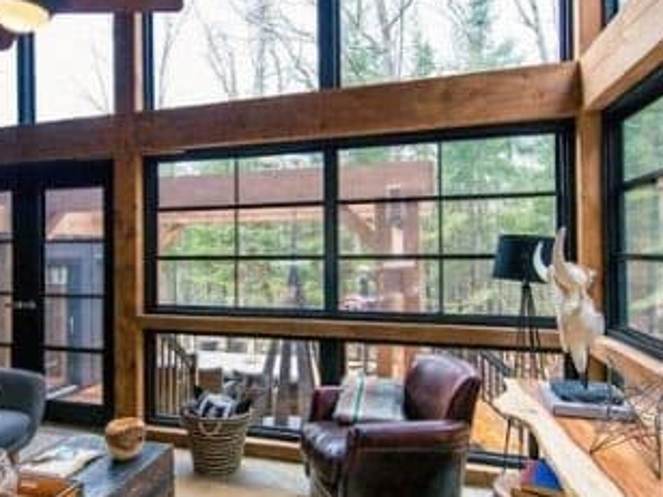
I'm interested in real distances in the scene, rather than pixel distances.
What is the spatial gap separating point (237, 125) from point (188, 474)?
2305 mm

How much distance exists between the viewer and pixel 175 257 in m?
4.21

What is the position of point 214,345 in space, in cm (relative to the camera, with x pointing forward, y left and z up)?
(414, 89, -72)

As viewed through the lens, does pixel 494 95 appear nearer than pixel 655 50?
No

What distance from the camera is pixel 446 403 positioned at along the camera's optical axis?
2.95 meters

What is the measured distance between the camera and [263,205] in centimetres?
404

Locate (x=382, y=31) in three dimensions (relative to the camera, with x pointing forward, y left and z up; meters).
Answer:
(3.82, -0.31, 1.45)

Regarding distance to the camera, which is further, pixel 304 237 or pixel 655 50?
pixel 304 237

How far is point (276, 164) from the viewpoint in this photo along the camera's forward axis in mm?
4011

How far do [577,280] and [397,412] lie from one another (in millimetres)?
1218

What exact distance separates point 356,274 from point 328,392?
2.87 ft

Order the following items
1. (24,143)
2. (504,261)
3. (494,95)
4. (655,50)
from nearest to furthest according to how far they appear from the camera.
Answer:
(655,50) → (504,261) → (494,95) → (24,143)

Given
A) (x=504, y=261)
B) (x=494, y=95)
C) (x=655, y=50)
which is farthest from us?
(x=494, y=95)

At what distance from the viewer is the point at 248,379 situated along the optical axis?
408 centimetres

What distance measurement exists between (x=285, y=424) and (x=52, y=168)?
2756 millimetres

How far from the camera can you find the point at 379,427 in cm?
269

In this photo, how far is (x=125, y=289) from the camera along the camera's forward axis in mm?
4117

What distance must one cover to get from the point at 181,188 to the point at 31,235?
1.48 metres

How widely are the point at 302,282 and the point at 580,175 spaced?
1812 millimetres

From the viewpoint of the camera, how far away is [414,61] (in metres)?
3.77

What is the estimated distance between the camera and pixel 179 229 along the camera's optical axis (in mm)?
4199

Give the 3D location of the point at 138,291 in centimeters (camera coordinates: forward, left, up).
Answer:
(413, 146, -32)

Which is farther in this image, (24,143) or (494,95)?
(24,143)
